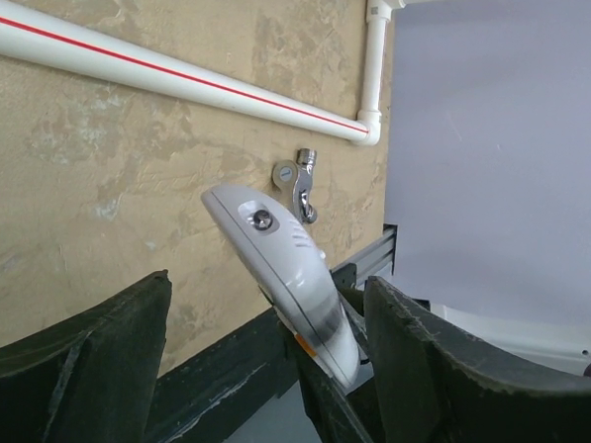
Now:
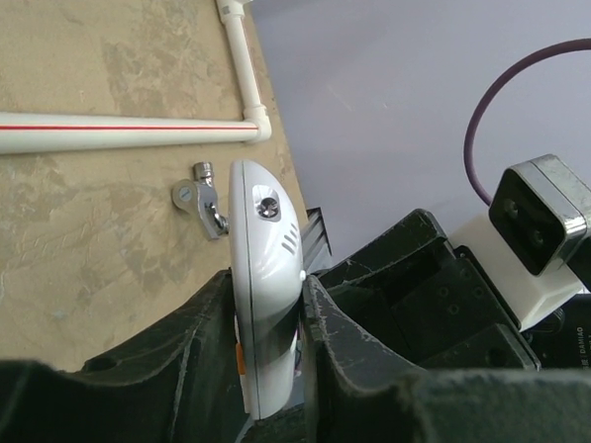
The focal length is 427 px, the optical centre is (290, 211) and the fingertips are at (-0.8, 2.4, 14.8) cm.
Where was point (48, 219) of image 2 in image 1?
[168, 159]
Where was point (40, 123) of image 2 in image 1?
[190, 73]
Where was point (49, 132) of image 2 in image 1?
[195, 84]
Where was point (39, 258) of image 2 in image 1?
[151, 191]
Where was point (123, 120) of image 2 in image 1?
[255, 89]
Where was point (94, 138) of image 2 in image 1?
[227, 100]
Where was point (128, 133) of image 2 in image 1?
[255, 103]
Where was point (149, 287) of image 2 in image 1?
[228, 248]
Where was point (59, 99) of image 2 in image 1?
[210, 55]
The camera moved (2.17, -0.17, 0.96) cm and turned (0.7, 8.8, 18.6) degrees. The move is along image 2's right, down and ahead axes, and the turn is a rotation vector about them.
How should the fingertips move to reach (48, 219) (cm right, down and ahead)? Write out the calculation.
Same point in image 1: (168, 159)
Lens distortion: small, but the parallax is too slight for a reliable depth
Depth ≈ 28.7 cm
Right of the camera ≈ -16.5 cm
Down from the camera ≈ 0.5 cm
From the fingertips = (right, down, depth) - fingertips = (-16.5, 0.5, 28.7) - (-0.8, 2.4, 14.8) = (-15.7, -1.9, 13.9) cm
Between the fingers? no
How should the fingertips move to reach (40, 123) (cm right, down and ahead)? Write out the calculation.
Same point in image 1: (190, 73)
Lens distortion: small, but the parallax is too slight for a reliable depth
Depth ≈ 26.6 cm
Right of the camera ≈ -15.8 cm
Down from the camera ≈ -5.6 cm
From the fingertips = (right, down, depth) - fingertips = (-15.8, -5.6, 26.6) - (-0.8, 2.4, 14.8) = (-15.0, -8.0, 11.8) cm
Between the fingers? no
